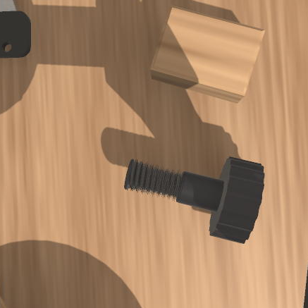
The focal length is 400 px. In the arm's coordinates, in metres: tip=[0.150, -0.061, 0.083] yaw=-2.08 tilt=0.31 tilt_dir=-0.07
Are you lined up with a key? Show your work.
Key: pixel (7, 31)
Going straight down, the gripper lands at: (158, 261)
Offset right in the picture ≈ -0.058 m
Offset up in the picture ≈ 0.094 m
Picture right, in the arm's axes = (cos(yaw), sin(yaw)) = (cos(-2.08), sin(-2.08)) = (-0.487, -0.873)
Picture up, in the arm's axes = (-sin(yaw), cos(yaw)) = (0.873, -0.487)
Move = offset right · picture right + offset up · picture up = -0.058 · (-0.487, -0.873) + 0.094 · (0.873, -0.487) = (0.110, 0.005) m
Target = tip + move = (0.150, -0.061) + (0.110, 0.005) = (0.260, -0.056) m
Distance to move = √(0.110² + 0.005²) = 0.110 m
Lined up (within 0.02 m)? 0.110 ≥ 0.02, so no
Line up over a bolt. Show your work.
Bolt: pixel (209, 193)
Going straight down, the gripper lands at: (158, 261)
Offset right in the picture ≈ 0.018 m
Offset up in the picture ≈ 0.027 m
Picture right, in the arm's axes = (cos(yaw), sin(yaw)) = (cos(-2.08), sin(-2.08)) = (-0.487, -0.873)
Picture up, in the arm's axes = (-sin(yaw), cos(yaw)) = (0.873, -0.487)
Move = offset right · picture right + offset up · picture up = 0.018 · (-0.487, -0.873) + 0.027 · (0.873, -0.487) = (0.015, -0.029) m
Target = tip + move = (0.150, -0.061) + (0.015, -0.029) = (0.165, -0.090) m
Distance to move = √(0.015² + (-0.029)²) = 0.033 m
Lined up before the move (within 0.02 m)? 0.033 ≥ 0.02, so no
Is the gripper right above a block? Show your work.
Block: pixel (206, 53)
Going straight down, the gripper lands at: (158, 261)
Offset right in the picture ≈ 0.019 m
Offset up in the picture ≈ 0.076 m
Picture right, in the arm's axes = (cos(yaw), sin(yaw)) = (cos(-2.08), sin(-2.08)) = (-0.487, -0.873)
Picture up, in the arm's axes = (-sin(yaw), cos(yaw)) = (0.873, -0.487)
Move = offset right · picture right + offset up · picture up = 0.019 · (-0.487, -0.873) + 0.076 · (0.873, -0.487) = (0.057, -0.054) m
Target = tip + move = (0.150, -0.061) + (0.057, -0.054) = (0.207, -0.115) m
Distance to move = √(0.057² + (-0.054)²) = 0.079 m
Lined up (within 0.02 m)? 0.079 ≥ 0.02, so no
